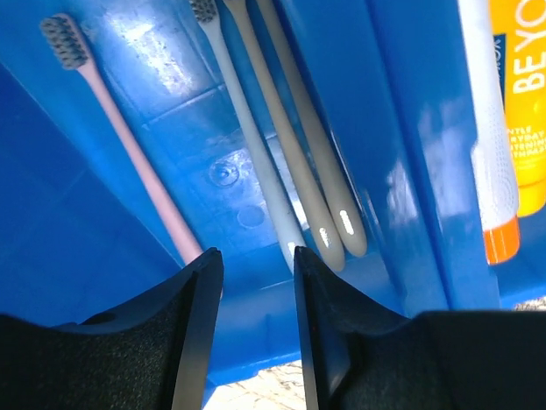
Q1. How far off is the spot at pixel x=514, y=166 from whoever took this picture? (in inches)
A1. Measured from the camera, the spot at pixel x=514, y=166 is 5.6in away.

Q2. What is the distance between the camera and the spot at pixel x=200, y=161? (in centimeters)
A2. From where the picture was taken, the spot at pixel x=200, y=161 is about 18.4cm away.

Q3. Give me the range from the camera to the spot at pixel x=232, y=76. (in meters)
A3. The spot at pixel x=232, y=76 sits 0.155m from the camera.

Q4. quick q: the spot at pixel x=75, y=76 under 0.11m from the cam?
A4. No

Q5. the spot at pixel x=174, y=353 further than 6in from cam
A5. No

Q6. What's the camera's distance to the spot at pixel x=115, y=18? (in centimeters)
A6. The spot at pixel x=115, y=18 appears at a camera distance of 14.4cm.

